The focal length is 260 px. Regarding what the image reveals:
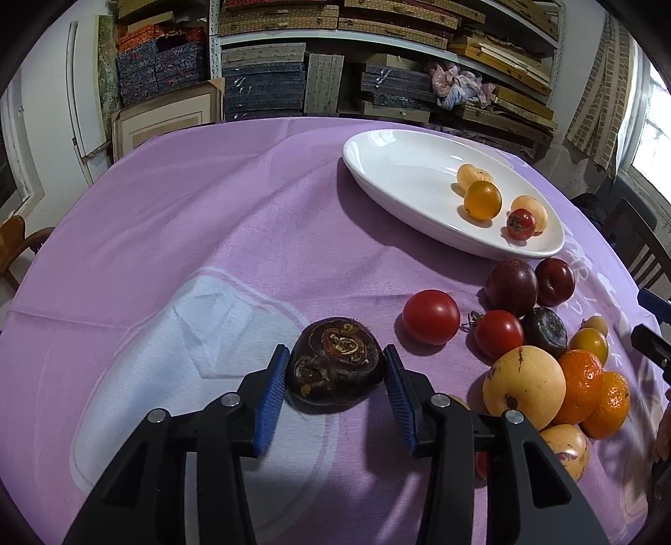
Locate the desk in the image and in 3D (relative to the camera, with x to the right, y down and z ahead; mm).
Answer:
(189, 235), at (-124, -43, 189)

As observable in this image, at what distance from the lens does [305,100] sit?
3.325 feet

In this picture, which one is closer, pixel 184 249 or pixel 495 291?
pixel 495 291

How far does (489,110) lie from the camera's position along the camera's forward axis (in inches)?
36.71

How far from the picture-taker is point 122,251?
17.4cm

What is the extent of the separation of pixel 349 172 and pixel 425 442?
245mm

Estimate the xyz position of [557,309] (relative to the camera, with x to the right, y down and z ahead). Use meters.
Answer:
(0.197, 0.021, 0.166)

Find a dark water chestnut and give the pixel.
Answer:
[336,369]

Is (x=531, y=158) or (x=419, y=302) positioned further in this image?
(x=531, y=158)

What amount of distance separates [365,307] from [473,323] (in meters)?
0.07

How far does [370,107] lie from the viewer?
3.384ft

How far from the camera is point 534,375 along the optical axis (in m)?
0.09

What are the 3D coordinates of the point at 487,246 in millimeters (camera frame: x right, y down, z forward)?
(102, -27, 152)

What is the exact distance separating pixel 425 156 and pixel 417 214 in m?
0.20

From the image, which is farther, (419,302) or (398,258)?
(398,258)

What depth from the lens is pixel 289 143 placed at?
29.4 cm

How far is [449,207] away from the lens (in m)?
0.23

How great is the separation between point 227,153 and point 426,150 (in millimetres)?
279

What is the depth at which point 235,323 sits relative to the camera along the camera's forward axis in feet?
0.45
